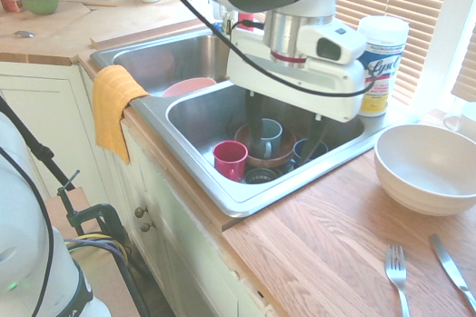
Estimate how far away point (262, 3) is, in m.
0.35
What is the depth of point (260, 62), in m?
0.48
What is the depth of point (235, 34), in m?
0.49
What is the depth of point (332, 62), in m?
0.41
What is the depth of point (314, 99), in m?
0.46
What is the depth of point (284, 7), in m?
0.41
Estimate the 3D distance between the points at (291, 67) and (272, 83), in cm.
3.6
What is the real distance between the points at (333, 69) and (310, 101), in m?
0.06
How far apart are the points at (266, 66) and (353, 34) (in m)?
0.12
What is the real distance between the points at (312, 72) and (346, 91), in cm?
4.9
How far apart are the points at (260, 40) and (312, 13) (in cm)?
8.9
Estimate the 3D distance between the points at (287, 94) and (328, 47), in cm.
9.2
